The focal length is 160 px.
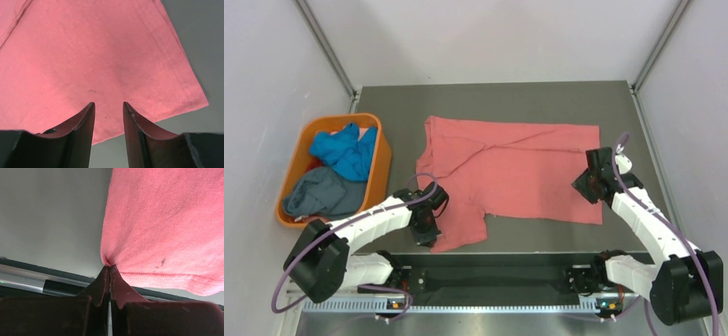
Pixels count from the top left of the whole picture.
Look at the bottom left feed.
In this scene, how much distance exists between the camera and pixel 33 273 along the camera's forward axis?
0.162 meters

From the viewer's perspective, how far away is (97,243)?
13.0 cm

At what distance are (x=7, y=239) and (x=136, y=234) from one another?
10.5cm

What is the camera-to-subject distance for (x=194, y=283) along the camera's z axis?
0.166 m

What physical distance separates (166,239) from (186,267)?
4.4 cm

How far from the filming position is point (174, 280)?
0.537 feet

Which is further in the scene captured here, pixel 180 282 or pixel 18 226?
pixel 180 282

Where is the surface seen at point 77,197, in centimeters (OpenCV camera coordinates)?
(-2.2, -3.5, 10.0)

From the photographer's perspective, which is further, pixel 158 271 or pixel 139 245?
pixel 158 271

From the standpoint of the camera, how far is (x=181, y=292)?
18.6cm

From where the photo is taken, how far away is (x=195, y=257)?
0.140m

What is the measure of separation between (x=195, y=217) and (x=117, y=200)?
57mm

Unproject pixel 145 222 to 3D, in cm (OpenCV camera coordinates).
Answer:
(2.4, -2.1, 11.4)

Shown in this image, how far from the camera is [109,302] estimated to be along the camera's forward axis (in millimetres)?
88

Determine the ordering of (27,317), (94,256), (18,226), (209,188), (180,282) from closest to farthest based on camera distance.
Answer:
(27,317) → (209,188) → (18,226) → (94,256) → (180,282)

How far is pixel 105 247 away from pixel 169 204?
58 mm

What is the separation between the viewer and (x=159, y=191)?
0.099 m

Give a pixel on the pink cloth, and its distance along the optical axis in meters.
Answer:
[172, 211], 0.110 meters
